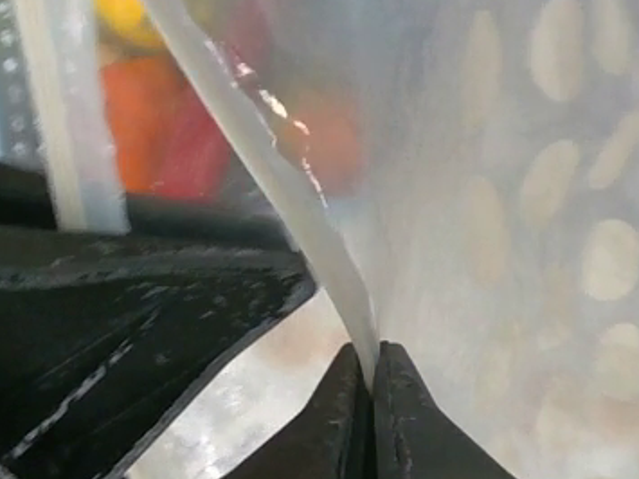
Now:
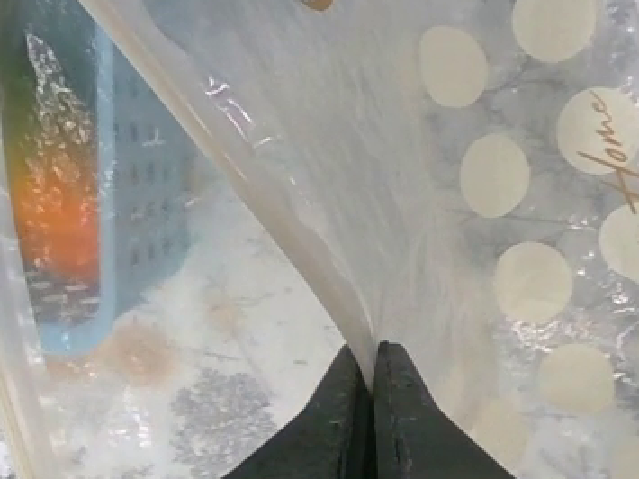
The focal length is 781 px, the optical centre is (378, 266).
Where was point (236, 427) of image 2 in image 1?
hidden
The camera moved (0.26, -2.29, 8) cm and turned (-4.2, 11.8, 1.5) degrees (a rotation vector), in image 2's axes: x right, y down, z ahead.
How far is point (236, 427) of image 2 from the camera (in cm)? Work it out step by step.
Match in image 1: hidden, so can't triangulate
Estimated depth ≈ 34.3 cm
